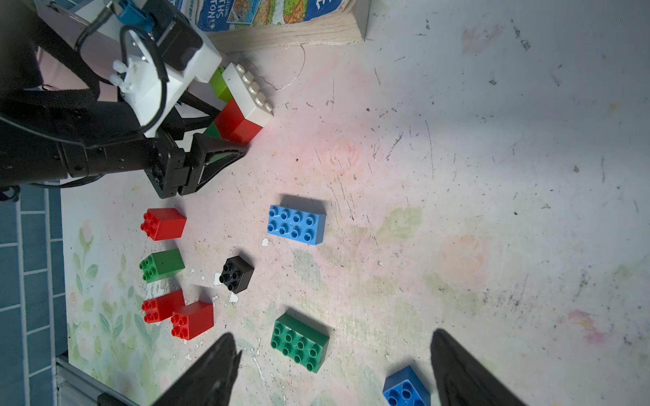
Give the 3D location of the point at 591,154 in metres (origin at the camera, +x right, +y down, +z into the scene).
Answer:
(0.201, -0.040, 0.174)

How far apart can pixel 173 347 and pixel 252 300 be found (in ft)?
0.644

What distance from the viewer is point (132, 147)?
8.26 inches

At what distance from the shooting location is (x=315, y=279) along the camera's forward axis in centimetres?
27.0

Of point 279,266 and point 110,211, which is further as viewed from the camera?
point 110,211

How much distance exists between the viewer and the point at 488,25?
0.198 metres

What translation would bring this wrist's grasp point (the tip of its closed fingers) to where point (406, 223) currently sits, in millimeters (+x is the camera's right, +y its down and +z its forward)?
(78, -38, 133)

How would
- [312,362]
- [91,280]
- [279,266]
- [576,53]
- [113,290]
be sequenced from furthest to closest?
[91,280] → [113,290] → [279,266] → [312,362] → [576,53]

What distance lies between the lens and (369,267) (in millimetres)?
244

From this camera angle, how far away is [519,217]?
19.3 centimetres

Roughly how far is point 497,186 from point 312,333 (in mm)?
233

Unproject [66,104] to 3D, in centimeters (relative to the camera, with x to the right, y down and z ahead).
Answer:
(-17.4, -6.6, 15.2)

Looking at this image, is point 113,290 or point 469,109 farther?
point 113,290

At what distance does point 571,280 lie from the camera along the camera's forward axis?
0.593 feet

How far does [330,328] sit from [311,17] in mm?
307

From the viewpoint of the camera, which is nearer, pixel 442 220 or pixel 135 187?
pixel 442 220

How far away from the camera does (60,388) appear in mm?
556

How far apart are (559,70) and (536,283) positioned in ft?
0.526

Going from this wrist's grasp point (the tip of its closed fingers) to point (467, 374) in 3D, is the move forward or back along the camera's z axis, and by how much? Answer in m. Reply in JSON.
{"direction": "back", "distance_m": 0.025}

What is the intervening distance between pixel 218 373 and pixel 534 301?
0.779 ft

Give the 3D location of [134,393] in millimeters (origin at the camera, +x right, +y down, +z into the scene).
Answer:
(-364, 321, 428)

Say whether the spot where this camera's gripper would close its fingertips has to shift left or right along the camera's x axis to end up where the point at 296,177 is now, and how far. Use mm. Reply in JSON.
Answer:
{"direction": "left", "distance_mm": 39}

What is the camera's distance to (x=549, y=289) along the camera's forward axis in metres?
0.186

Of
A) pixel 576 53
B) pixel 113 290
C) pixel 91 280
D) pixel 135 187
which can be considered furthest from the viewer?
pixel 91 280

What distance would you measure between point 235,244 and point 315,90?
216 mm

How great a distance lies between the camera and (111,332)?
17.95 inches

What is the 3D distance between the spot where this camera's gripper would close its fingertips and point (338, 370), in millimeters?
205
